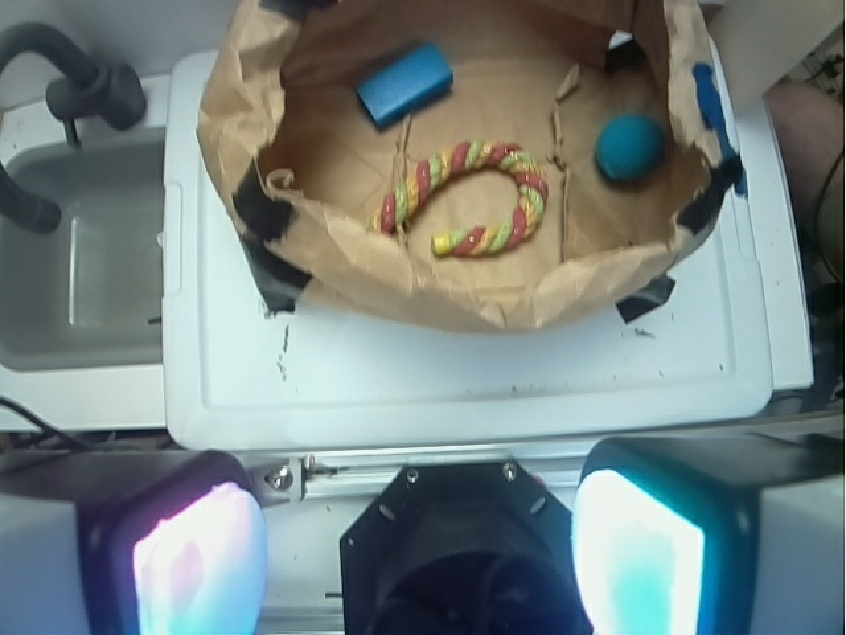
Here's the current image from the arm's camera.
<question>Looking at the blue ball @ (631, 147), how wide is it?
A. 2.0 centimeters B. 4.1 centimeters C. 8.4 centimeters D. 17.2 centimeters</question>
<answer>B.</answer>
<question>distance camera the basin @ (86, 252)
A. 18.7 centimeters B. 36.2 centimeters</question>
<answer>B.</answer>
<question>How far does the blue ball @ (631, 147) lie from the point of view of this shot?
A. 25.9 centimeters B. 41.0 centimeters C. 16.4 centimeters</question>
<answer>A.</answer>
